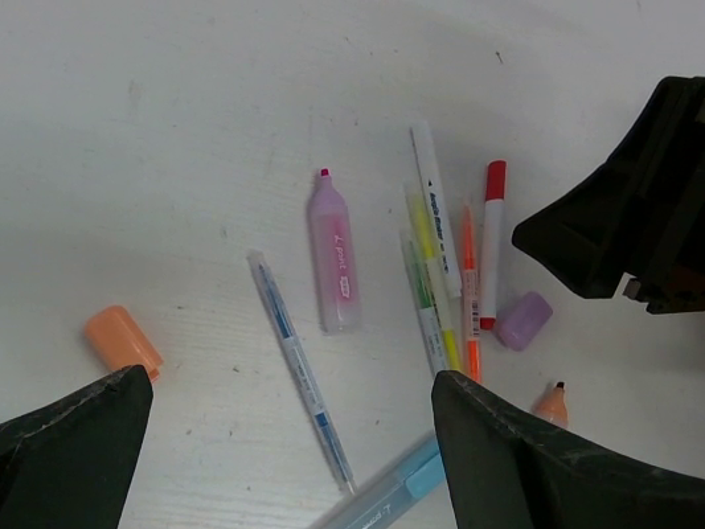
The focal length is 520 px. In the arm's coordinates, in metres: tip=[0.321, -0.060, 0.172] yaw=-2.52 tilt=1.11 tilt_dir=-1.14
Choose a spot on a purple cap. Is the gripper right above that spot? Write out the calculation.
Purple cap: at (521, 320)
Spot straight below the gripper: (204, 400)
Error right in the picture ≈ 0.209 m
Error up in the picture ≈ 0.056 m
Picture right, in the arm's axes = (cos(yaw), sin(yaw)) = (cos(-2.52), sin(-2.52)) = (-0.813, -0.582)
Picture up, in the arm's axes = (-sin(yaw), cos(yaw)) = (0.582, -0.813)
Move = error right × picture right + error up × picture up = 0.209 × (-0.813, -0.582) + 0.056 × (0.582, -0.813) = (-0.137, -0.167) m
New position = tip + move = (0.321, -0.060) + (-0.137, -0.167) = (0.184, -0.227) m
Length of the move = √((-0.137)² + (-0.167)²) = 0.216 m
Lined up (within 0.02 m)? 0.216 ≥ 0.02, so no
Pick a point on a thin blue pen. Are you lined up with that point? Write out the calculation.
Thin blue pen: at (271, 298)
Spot straight below the gripper: (204, 400)
Error right in the picture ≈ 0.037 m
Error up in the picture ≈ 0.061 m
Picture right, in the arm's axes = (cos(yaw), sin(yaw)) = (cos(-2.52), sin(-2.52)) = (-0.813, -0.582)
Picture up, in the arm's axes = (-sin(yaw), cos(yaw)) = (0.582, -0.813)
Move = error right × picture right + error up × picture up = 0.037 × (-0.813, -0.582) + 0.061 × (0.582, -0.813) = (0.005, -0.071) m
New position = tip + move = (0.321, -0.060) + (0.005, -0.071) = (0.326, -0.131) m
Length of the move = √(0.005² + (-0.071)²) = 0.071 m
Lined up (within 0.02 m)? 0.071 ≥ 0.02, so no
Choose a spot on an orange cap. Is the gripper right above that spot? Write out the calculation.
Orange cap: at (122, 344)
Spot straight below the gripper: (204, 400)
Error right in the picture ≈ -0.045 m
Error up in the picture ≈ 0.028 m
Picture right, in the arm's axes = (cos(yaw), sin(yaw)) = (cos(-2.52), sin(-2.52)) = (-0.813, -0.582)
Picture up, in the arm's axes = (-sin(yaw), cos(yaw)) = (0.582, -0.813)
Move = error right × picture right + error up × picture up = -0.045 × (-0.813, -0.582) + 0.028 × (0.582, -0.813) = (0.053, 0.003) m
New position = tip + move = (0.321, -0.060) + (0.053, 0.003) = (0.374, -0.057) m
Length of the move = √(0.053² + 0.003²) = 0.053 m
Lined up (within 0.02 m)? 0.053 ≥ 0.02, so no
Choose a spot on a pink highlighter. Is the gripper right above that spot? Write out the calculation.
Pink highlighter: at (339, 298)
Spot straight below the gripper: (204, 400)
Error right in the picture ≈ 0.076 m
Error up in the picture ≈ 0.061 m
Picture right, in the arm's axes = (cos(yaw), sin(yaw)) = (cos(-2.52), sin(-2.52)) = (-0.813, -0.582)
Picture up, in the arm's axes = (-sin(yaw), cos(yaw)) = (0.582, -0.813)
Move = error right × picture right + error up × picture up = 0.076 × (-0.813, -0.582) + 0.061 × (0.582, -0.813) = (-0.026, -0.094) m
New position = tip + move = (0.321, -0.060) + (-0.026, -0.094) = (0.295, -0.154) m
Length of the move = √((-0.026)² + (-0.094)²) = 0.098 m
Lined up (within 0.02 m)? 0.098 ≥ 0.02, so no
